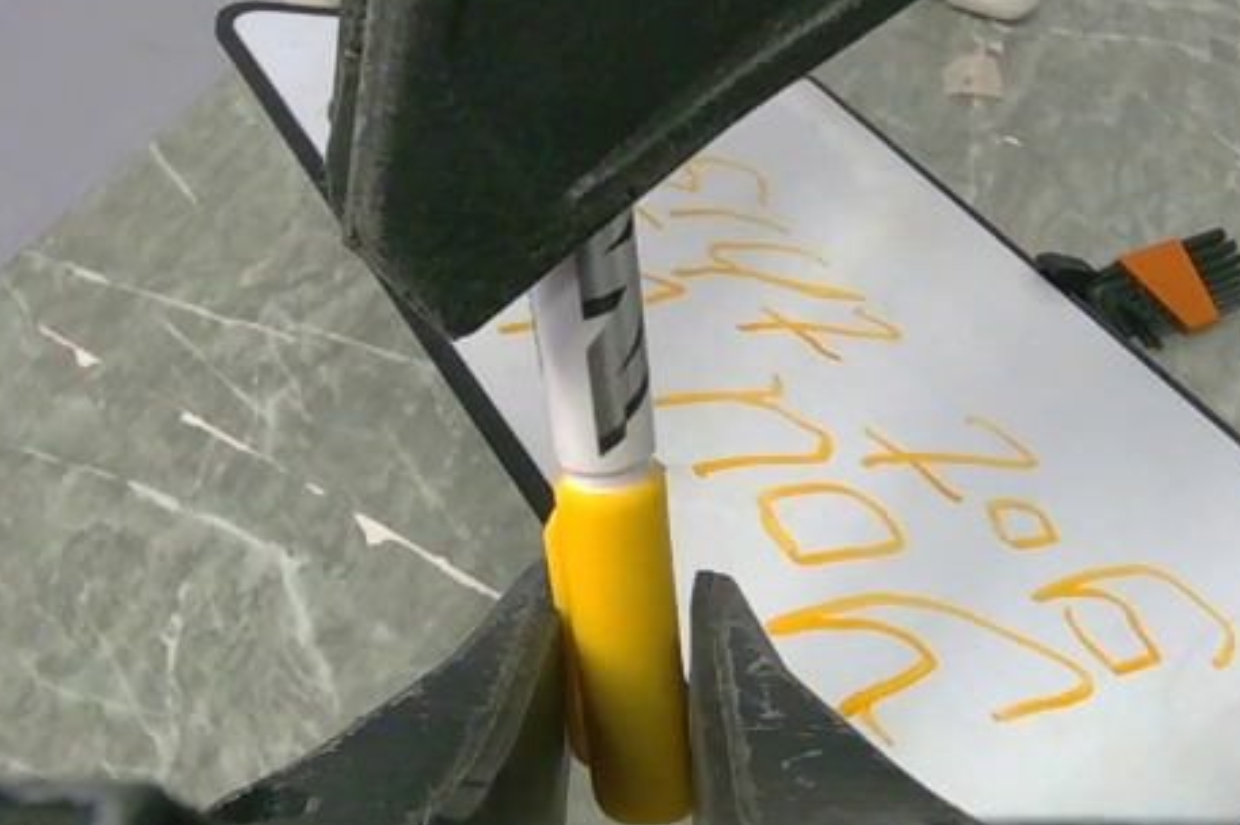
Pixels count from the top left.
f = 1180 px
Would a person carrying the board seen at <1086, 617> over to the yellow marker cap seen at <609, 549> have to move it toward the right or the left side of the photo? left
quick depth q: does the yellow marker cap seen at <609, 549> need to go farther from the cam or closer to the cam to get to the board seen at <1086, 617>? farther
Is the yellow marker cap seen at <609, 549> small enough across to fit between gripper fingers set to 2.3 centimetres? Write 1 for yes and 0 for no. 1
